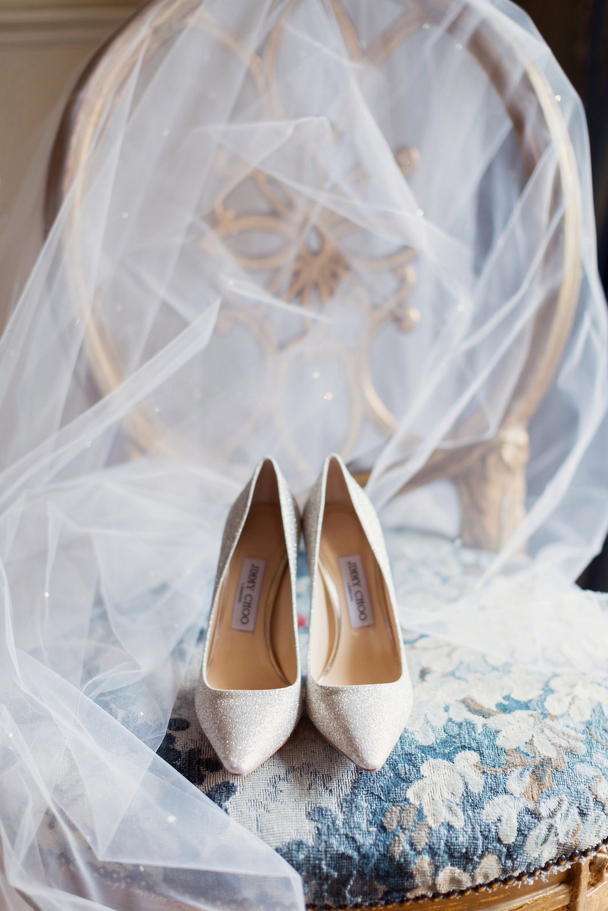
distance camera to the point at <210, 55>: 535 mm.
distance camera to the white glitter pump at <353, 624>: 491 mm.
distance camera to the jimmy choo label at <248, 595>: 500 mm.
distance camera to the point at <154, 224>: 550 mm.
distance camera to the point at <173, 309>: 597 mm.
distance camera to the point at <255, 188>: 613 mm.
